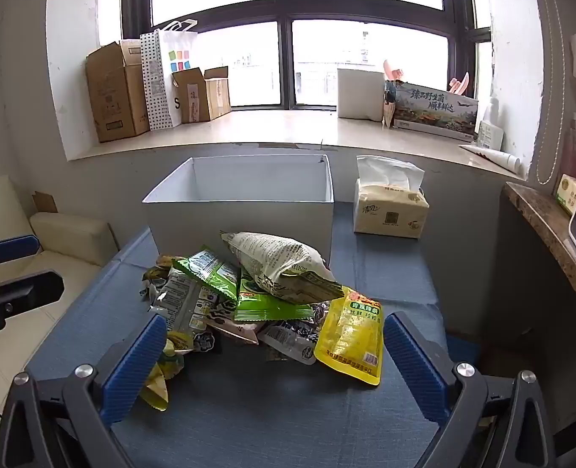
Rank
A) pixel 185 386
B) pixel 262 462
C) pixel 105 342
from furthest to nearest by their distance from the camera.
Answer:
pixel 105 342 → pixel 185 386 → pixel 262 462

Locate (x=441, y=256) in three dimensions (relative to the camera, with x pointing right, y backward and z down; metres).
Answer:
(0.417, -0.619, 0.059)

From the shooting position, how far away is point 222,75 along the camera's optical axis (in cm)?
94.6

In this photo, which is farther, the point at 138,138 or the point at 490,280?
the point at 138,138

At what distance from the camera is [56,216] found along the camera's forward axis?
0.84 meters

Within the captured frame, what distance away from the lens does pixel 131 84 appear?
0.69 meters

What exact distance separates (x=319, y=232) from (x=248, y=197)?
24.8 cm

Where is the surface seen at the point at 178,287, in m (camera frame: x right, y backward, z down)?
(-0.137, -0.302, 0.066)

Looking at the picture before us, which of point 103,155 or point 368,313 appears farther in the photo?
point 103,155

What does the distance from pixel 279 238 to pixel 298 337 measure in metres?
0.11

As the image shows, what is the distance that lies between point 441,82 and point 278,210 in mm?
1025

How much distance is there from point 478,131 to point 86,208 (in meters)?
1.48

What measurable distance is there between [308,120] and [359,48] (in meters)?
0.46

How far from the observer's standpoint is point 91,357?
252 mm

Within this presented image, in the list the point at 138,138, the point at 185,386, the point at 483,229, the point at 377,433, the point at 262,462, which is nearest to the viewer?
the point at 262,462

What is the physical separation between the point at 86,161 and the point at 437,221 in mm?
1087

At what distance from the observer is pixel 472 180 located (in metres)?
0.49

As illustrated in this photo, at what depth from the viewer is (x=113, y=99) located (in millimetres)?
717

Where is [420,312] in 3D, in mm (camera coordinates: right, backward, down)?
(190, -324, 108)

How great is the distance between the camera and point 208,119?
0.86 meters

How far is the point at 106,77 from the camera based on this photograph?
2.172 ft

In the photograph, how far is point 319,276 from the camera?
0.23 metres

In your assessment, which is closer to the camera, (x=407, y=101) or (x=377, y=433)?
(x=377, y=433)
